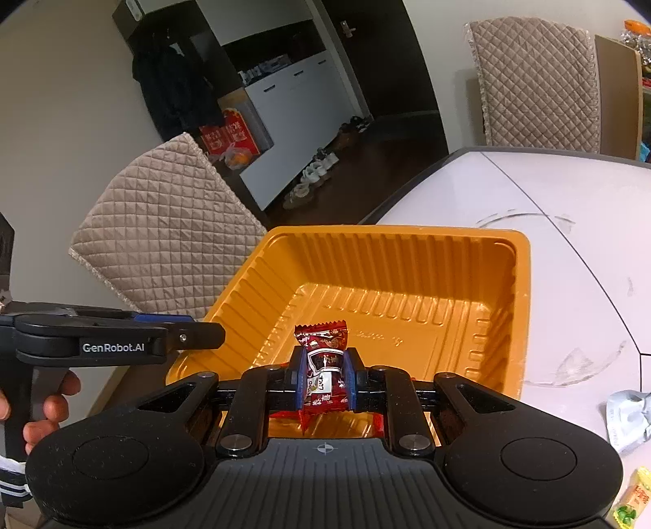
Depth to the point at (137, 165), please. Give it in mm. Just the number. 609
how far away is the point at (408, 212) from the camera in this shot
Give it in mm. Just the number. 386
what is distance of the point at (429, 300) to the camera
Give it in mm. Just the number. 279
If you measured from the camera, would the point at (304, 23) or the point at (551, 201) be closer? point at (551, 201)
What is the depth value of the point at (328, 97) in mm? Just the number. 2400
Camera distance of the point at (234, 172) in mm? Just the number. 1925
